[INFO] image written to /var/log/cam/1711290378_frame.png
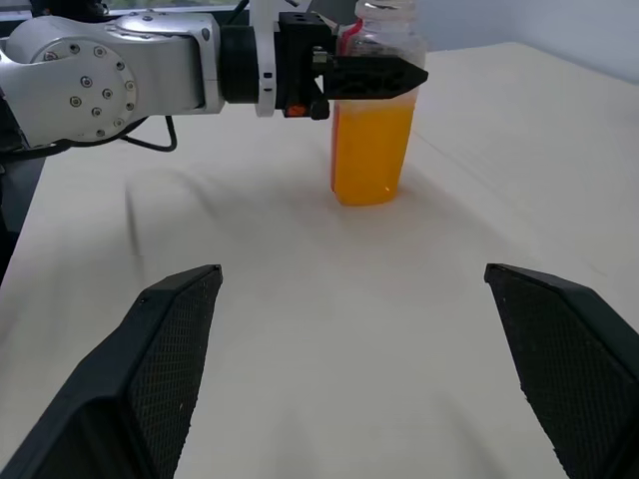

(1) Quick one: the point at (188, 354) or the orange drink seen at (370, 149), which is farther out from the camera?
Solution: The orange drink seen at (370, 149).
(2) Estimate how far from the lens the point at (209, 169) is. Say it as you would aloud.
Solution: Fifteen inches.
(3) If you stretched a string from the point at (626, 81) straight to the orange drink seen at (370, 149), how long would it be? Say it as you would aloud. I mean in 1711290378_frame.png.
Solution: Twenty-two inches.
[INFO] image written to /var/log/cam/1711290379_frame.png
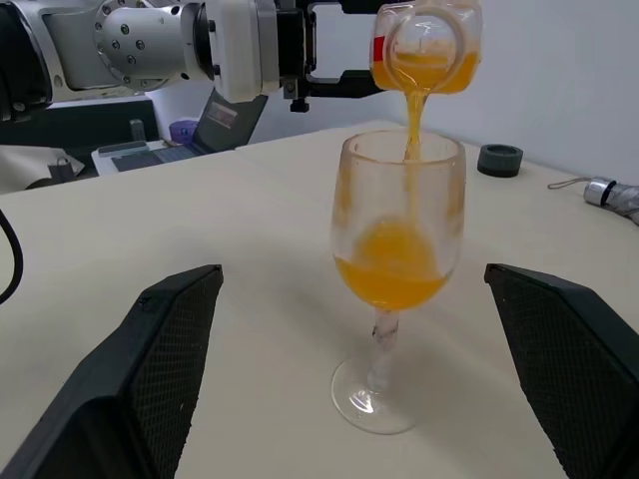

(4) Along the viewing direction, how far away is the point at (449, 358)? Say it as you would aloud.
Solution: Twelve inches.
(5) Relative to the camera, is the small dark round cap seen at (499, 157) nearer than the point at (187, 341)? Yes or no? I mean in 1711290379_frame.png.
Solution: No.
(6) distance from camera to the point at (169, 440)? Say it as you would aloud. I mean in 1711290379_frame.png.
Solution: Three inches.
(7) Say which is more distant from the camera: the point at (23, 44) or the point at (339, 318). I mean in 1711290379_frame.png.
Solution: The point at (339, 318).
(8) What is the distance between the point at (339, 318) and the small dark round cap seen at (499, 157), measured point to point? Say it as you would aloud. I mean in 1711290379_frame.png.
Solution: Seventeen inches.
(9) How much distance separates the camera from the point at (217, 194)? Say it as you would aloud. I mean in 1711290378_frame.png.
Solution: Fourteen inches.
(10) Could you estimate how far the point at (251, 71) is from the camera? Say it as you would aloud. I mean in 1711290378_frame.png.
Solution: Ten inches.
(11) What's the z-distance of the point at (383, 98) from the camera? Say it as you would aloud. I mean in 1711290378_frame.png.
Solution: Eleven inches.
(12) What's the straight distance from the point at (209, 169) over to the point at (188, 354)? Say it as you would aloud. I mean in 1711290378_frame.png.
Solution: Thirteen inches.
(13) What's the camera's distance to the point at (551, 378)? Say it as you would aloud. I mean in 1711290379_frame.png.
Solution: Three inches.
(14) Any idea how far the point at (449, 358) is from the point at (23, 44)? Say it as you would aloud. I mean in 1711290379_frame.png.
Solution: Fourteen inches.
